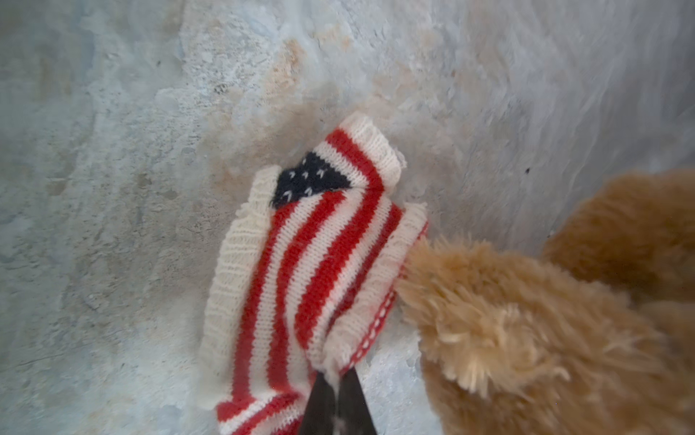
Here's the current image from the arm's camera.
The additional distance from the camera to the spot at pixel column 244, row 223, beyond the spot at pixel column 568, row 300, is 3.2 cm.
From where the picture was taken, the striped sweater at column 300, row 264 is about 9.8 cm away.
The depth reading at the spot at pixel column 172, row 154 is 12.7 cm.
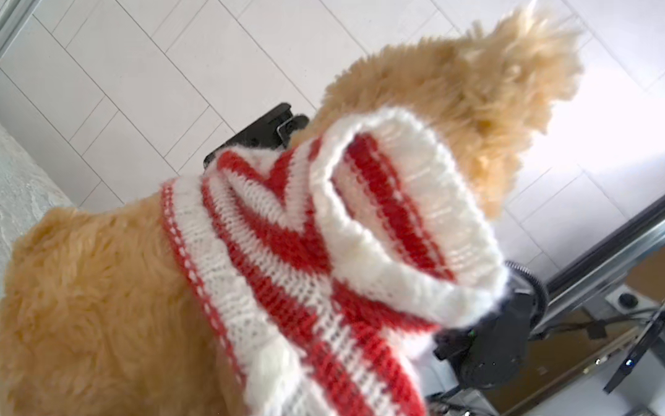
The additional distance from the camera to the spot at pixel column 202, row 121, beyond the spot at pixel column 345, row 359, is 66.7 cm.
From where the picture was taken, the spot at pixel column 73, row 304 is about 10.6 cm away.
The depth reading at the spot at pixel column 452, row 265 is 10.1 cm.
